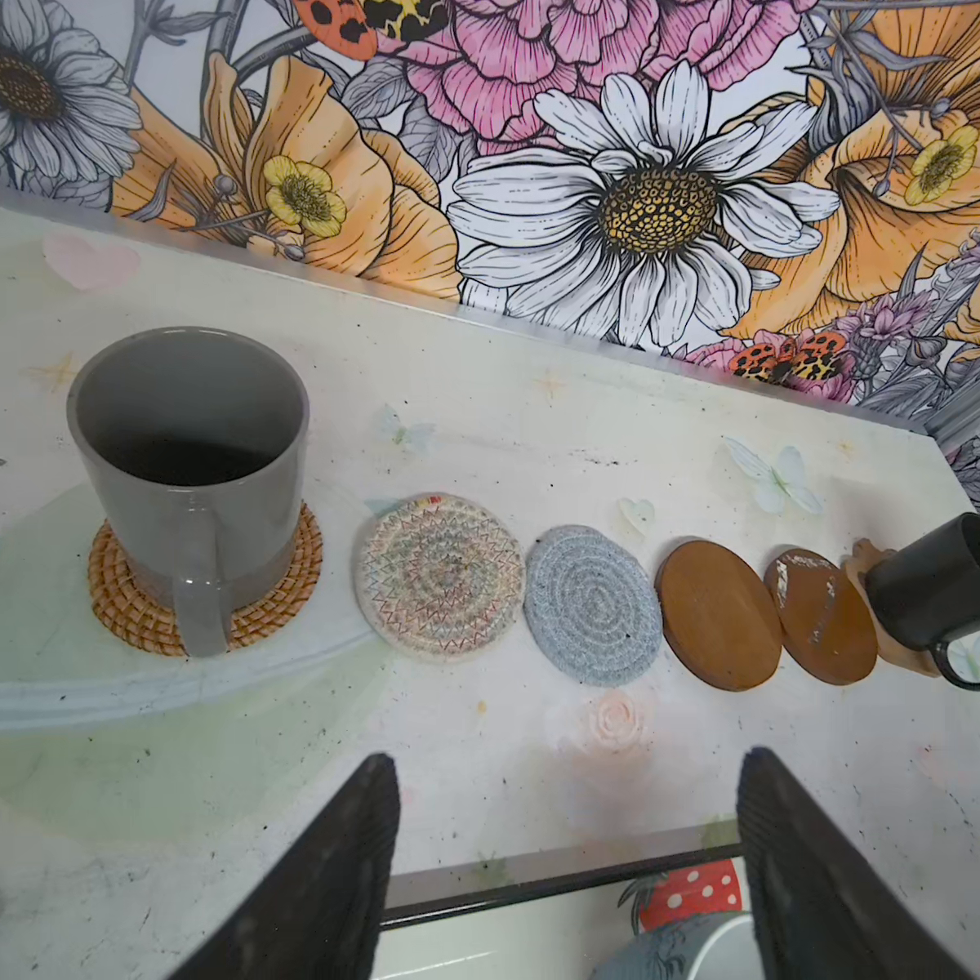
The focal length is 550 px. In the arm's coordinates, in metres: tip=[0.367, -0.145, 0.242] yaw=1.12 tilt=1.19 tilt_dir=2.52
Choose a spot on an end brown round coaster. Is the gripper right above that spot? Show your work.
End brown round coaster: pixel (719, 614)
Going straight down, the gripper lands at: (369, 900)
Offset right in the image ≈ 0.220 m
Offset up in the image ≈ 0.166 m
Image right, in the arm's axes = (cos(yaw), sin(yaw)) = (cos(1.12), sin(1.12)) = (0.436, 0.900)
Image up, in the arm's axes = (-sin(yaw), cos(yaw)) = (-0.900, 0.436)
Move = offset right * image right + offset up * image up = 0.220 * (0.436, 0.900) + 0.166 * (-0.900, 0.436) = (-0.053, 0.270) m
Goal = tip + move = (0.367, -0.145) + (-0.053, 0.270) = (0.314, 0.125) m
Distance to move = sqrt((-0.053)^2 + 0.270^2) = 0.275 m
Lined up (within 0.02 m)? 0.275 >= 0.02, so no
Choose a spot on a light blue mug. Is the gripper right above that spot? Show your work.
Light blue mug: pixel (703, 947)
Going straight down, the gripper lands at: (369, 900)
Offset right in the image ≈ 0.108 m
Offset up in the image ≈ -0.019 m
Image right, in the arm's axes = (cos(yaw), sin(yaw)) = (cos(1.12), sin(1.12)) = (0.436, 0.900)
Image up, in the arm's axes = (-sin(yaw), cos(yaw)) = (-0.900, 0.436)
Move = offset right * image right + offset up * image up = 0.108 * (0.436, 0.900) + (-0.019) * (-0.900, 0.436) = (0.064, 0.089) m
Goal = tip + move = (0.367, -0.145) + (0.064, 0.089) = (0.431, -0.056) m
Distance to move = sqrt(0.064^2 + 0.089^2) = 0.110 m
Lined up (within 0.02 m)? 0.110 >= 0.02, so no
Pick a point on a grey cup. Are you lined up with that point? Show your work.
Grey cup: pixel (186, 399)
Going straight down, the gripper lands at: (369, 900)
Offset right in the image ≈ -0.132 m
Offset up in the image ≈ 0.169 m
Image right, in the arm's axes = (cos(yaw), sin(yaw)) = (cos(1.12), sin(1.12)) = (0.436, 0.900)
Image up, in the arm's axes = (-sin(yaw), cos(yaw)) = (-0.900, 0.436)
Move = offset right * image right + offset up * image up = -0.132 * (0.436, 0.900) + 0.169 * (-0.900, 0.436) = (-0.210, -0.045) m
Goal = tip + move = (0.367, -0.145) + (-0.210, -0.045) = (0.157, -0.190) m
Distance to move = sqrt((-0.210)^2 + (-0.045)^2) = 0.215 m
Lined up (within 0.02 m)? 0.215 >= 0.02, so no
